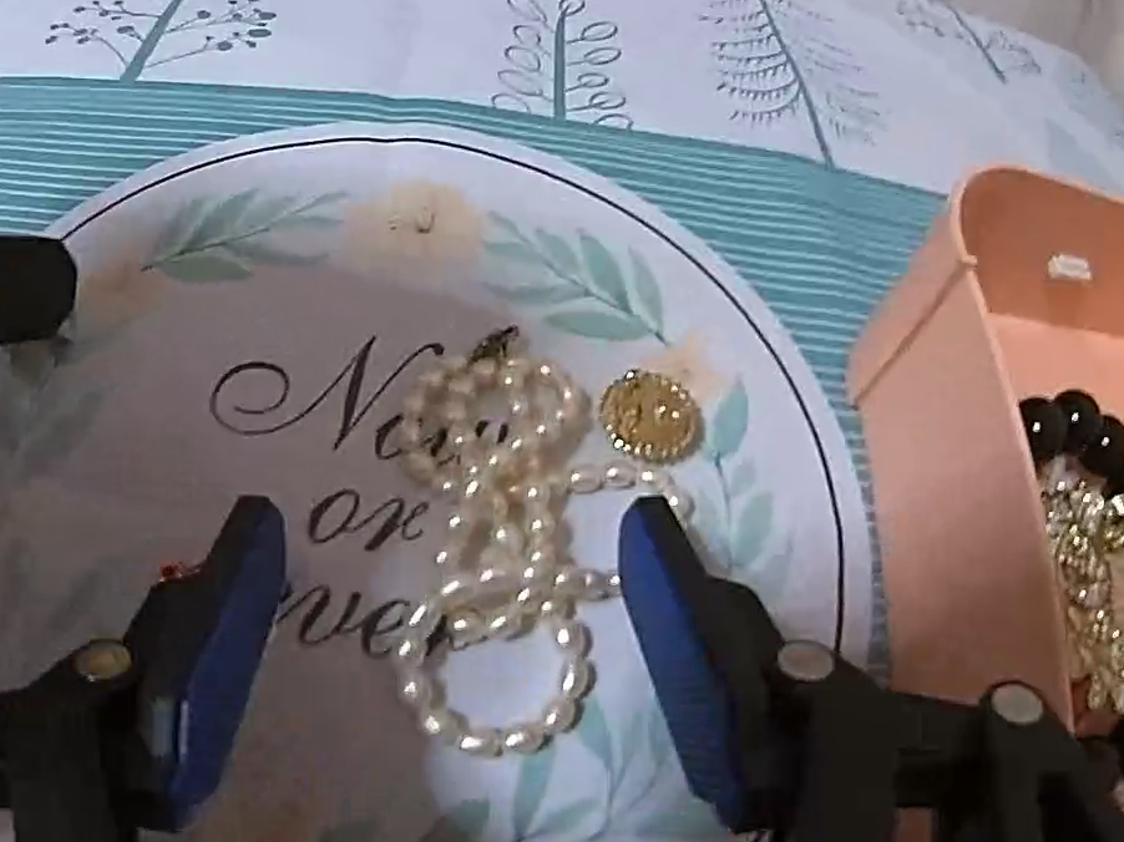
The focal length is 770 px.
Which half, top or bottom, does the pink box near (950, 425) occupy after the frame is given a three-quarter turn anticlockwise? Bottom
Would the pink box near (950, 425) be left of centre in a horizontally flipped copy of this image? Yes
